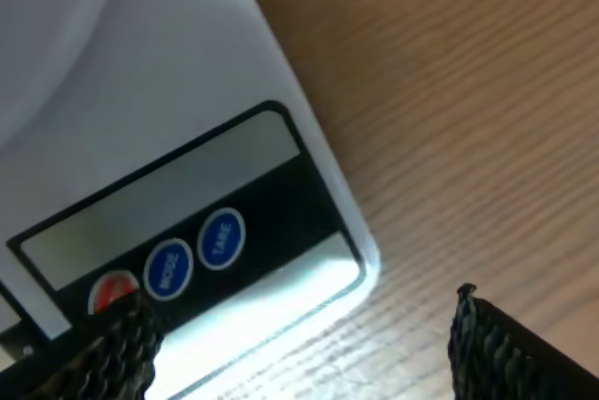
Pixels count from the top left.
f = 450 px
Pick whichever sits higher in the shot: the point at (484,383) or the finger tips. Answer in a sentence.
In the shot, the finger tips appear higher than the point at (484,383).

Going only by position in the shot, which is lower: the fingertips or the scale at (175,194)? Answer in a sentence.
In the shot, the fingertips appear lower than the scale at (175,194).

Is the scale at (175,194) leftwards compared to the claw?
yes

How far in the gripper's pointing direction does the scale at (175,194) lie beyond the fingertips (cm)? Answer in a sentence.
Projected onto the approach axis, the distance from the fingertips to the scale at (175,194) comes to 1.9 cm.

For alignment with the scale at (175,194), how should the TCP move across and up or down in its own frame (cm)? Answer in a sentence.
To center the scale at (175,194) on the tool axis, the gripper moves 3.0 cm left and 2.1 cm up.

